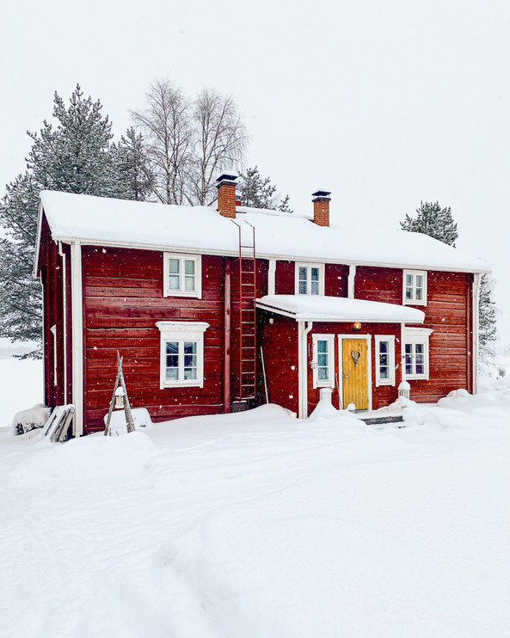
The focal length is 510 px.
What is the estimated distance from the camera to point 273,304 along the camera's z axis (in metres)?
13.0

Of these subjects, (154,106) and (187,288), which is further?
(154,106)

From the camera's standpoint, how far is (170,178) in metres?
24.3

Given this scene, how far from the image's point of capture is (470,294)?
16.8 metres

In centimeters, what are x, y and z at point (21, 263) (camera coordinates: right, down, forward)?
(-992, -236, 2153)

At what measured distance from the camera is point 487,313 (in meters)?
26.9

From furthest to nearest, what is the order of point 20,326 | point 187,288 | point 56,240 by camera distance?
1. point 20,326
2. point 187,288
3. point 56,240

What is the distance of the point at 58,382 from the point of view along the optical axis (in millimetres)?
13866

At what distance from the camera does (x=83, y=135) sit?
2271cm

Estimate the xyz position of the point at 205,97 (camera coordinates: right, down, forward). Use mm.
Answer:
(-2423, -10756, 24514)

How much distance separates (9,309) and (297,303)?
47.4ft

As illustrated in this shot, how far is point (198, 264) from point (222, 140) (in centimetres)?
1370

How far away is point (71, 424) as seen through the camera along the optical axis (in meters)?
11.7

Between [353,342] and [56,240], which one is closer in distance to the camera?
[56,240]

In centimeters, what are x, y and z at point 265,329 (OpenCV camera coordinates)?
(28, 30, 1392)

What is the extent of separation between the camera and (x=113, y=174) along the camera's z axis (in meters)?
24.2

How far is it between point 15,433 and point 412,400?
11.6 metres

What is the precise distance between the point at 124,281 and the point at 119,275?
0.62ft

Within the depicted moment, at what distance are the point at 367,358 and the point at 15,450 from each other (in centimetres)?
881

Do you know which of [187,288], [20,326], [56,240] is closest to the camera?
[56,240]

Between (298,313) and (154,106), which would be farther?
(154,106)

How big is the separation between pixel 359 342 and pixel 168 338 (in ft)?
16.7

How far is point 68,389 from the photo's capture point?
12083 mm
